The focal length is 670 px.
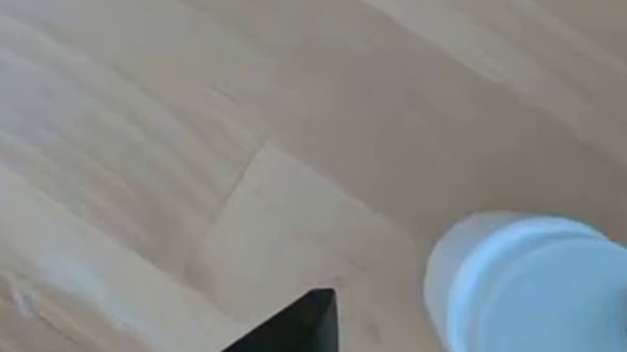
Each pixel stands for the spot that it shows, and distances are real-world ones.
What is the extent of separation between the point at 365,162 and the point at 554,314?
8.2cm

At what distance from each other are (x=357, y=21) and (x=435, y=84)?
0.091ft

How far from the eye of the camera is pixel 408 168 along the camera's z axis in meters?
0.18

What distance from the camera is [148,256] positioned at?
195mm

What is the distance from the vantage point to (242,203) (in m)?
0.19

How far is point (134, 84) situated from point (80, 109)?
0.02 meters

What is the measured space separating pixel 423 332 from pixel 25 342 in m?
0.11

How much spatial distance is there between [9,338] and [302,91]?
4.34 inches

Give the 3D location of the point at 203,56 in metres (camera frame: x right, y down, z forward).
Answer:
(-0.029, -0.033, 0.192)

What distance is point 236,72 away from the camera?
0.623 feet

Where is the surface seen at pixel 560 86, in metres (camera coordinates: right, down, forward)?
(0.066, -0.024, 0.172)

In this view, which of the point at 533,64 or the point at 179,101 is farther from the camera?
the point at 179,101

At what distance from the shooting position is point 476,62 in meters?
0.18

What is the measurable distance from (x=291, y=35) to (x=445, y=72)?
0.143 feet

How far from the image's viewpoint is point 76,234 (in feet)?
0.65

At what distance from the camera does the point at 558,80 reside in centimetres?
17.2

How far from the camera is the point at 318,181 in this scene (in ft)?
0.61

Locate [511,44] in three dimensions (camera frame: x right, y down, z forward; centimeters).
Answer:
(5.3, -3.6, 17.4)

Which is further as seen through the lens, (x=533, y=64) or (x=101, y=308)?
(x=101, y=308)

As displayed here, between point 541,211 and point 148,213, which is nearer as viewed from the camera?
point 541,211

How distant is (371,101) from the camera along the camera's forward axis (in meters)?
0.18
